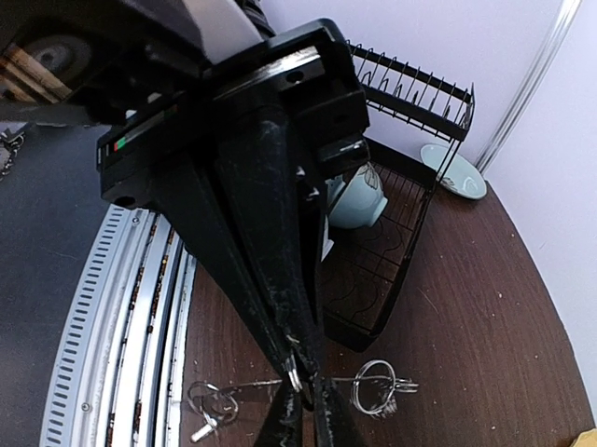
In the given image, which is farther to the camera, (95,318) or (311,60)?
(95,318)

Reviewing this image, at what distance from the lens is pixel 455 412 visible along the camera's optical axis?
0.338m

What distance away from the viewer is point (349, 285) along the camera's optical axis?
1.406 ft

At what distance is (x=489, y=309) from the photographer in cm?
46.9

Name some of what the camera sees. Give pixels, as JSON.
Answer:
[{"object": "floppy pale silver keyring", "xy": [378, 386]}]

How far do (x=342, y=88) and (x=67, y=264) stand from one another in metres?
0.435

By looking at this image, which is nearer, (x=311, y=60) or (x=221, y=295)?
(x=311, y=60)

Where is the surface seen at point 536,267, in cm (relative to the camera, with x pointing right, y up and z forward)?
(53.1, -10.6, 57.9)

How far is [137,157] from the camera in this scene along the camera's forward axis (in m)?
0.092

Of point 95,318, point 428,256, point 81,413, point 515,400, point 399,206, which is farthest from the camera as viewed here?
point 399,206

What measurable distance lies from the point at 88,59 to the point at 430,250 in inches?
22.20

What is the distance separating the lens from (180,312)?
0.362 metres

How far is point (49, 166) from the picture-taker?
0.454m

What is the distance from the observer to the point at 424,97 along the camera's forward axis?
586mm

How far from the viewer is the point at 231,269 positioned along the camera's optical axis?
89 millimetres

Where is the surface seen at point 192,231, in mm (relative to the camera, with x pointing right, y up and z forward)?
(-32, -3, 89)

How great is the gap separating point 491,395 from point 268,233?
0.470 meters

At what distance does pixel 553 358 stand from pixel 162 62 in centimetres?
67.6
